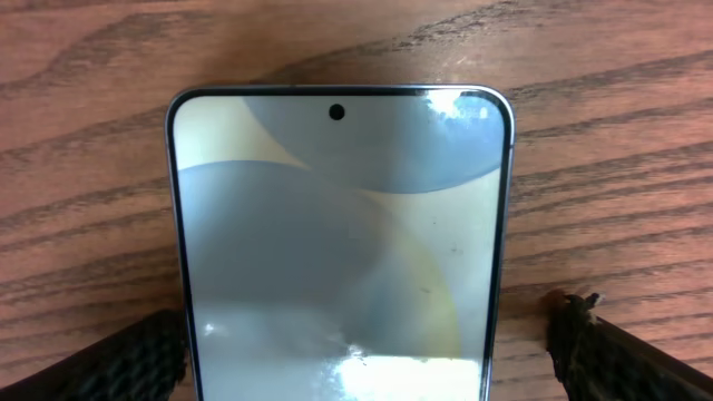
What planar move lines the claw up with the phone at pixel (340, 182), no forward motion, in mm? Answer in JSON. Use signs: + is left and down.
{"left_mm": 3, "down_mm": -41}
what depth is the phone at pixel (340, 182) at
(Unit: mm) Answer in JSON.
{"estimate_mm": 80}
